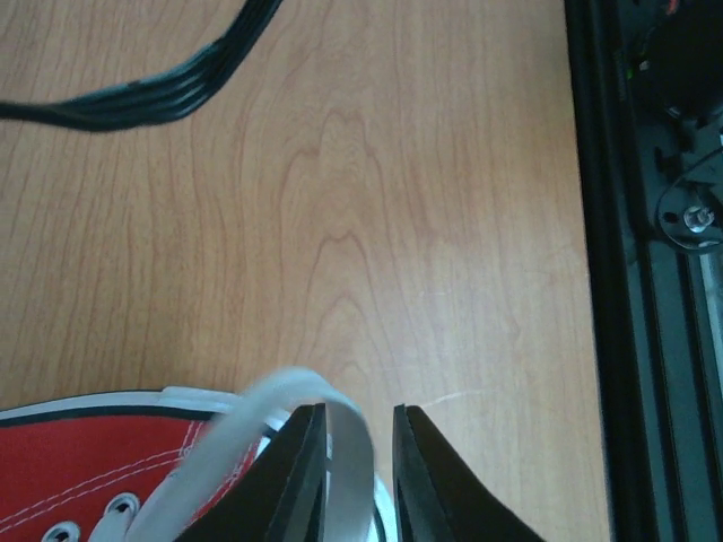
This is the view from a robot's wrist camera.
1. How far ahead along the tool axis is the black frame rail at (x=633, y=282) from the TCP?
14.4 cm
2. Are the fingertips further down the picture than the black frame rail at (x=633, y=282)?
Yes
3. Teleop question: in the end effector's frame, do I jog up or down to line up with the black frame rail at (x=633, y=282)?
Down
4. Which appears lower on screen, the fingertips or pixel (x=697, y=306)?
The fingertips
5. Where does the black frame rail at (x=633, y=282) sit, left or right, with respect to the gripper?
Right
